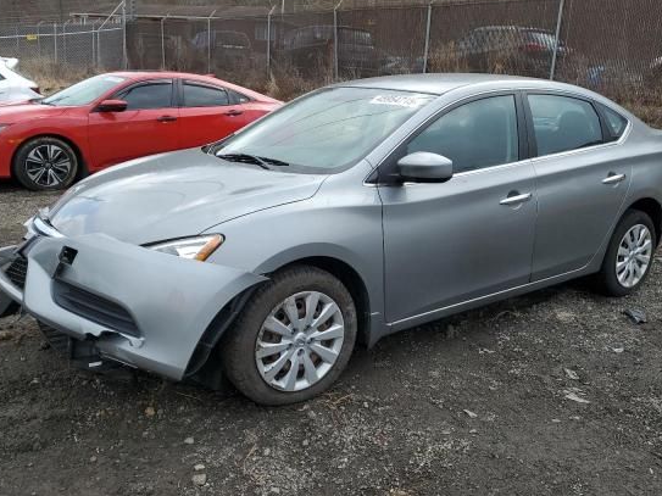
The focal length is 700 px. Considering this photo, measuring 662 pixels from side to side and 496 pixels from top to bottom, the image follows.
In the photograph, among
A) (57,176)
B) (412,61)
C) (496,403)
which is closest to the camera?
(496,403)

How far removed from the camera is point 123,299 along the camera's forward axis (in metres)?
3.01

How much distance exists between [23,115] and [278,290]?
229 inches

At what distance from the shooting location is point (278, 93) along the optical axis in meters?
17.1

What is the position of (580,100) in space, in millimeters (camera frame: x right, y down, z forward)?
(1724, -1017, 4758)

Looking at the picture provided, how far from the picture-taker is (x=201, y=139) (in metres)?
8.75

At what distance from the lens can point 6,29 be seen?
3068 cm

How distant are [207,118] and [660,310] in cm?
586

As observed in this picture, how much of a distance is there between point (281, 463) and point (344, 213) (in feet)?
3.93

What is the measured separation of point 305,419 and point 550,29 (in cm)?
1089

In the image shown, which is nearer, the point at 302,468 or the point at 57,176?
the point at 302,468

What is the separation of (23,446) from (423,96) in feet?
8.94

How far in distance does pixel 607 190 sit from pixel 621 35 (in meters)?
7.94

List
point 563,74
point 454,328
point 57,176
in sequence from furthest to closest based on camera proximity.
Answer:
point 563,74 > point 57,176 > point 454,328

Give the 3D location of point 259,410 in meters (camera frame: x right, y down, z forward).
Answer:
(-0.34, 0.77, 3.37)

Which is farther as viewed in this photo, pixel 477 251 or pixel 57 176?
pixel 57 176

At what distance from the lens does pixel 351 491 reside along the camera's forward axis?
2832mm

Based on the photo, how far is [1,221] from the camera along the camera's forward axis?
6656mm

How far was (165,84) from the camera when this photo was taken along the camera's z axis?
28.3 ft

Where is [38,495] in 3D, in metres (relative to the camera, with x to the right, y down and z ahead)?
(-1.13, 0.95, 2.75)

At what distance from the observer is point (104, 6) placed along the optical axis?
141 feet

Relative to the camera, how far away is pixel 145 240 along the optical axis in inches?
123

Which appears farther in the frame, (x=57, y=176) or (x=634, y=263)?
(x=57, y=176)
